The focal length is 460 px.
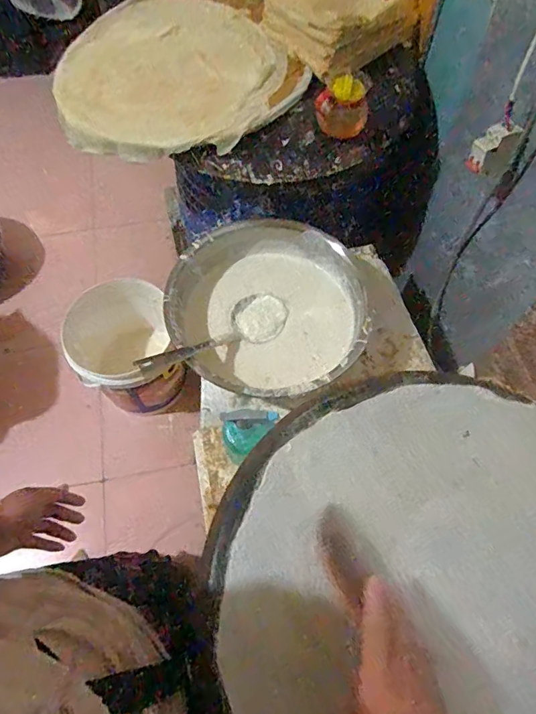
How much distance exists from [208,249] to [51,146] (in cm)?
111.2

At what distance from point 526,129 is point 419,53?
1.174ft

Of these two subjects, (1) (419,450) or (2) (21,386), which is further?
(2) (21,386)

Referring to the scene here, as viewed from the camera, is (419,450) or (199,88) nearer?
(419,450)

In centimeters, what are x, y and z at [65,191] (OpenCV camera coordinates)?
(-83.3, -68.1, 187.6)

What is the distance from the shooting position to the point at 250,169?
0.918 m

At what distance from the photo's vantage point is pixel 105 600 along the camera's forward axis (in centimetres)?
54.3

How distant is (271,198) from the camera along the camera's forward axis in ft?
3.130

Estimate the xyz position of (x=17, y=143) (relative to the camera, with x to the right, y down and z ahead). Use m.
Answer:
(-0.912, -0.780, 1.659)

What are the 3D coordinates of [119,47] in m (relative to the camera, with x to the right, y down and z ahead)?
(-0.329, -0.686, 1.009)

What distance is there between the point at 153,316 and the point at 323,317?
2.428ft

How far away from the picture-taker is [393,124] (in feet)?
3.030

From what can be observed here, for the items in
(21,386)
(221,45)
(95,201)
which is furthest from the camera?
(95,201)

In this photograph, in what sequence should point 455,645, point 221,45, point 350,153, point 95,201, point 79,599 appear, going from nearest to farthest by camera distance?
point 455,645 < point 79,599 < point 350,153 < point 221,45 < point 95,201

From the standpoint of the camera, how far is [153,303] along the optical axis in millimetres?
1456

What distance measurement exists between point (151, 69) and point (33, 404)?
3.513 feet

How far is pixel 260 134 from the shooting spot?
0.887 metres

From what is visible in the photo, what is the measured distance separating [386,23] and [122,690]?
1.182m

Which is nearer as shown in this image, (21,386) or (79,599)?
(79,599)

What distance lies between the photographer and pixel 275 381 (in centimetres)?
88.6

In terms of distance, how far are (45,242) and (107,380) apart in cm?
92.2

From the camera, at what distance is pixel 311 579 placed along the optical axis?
48.4 centimetres

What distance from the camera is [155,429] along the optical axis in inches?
57.40
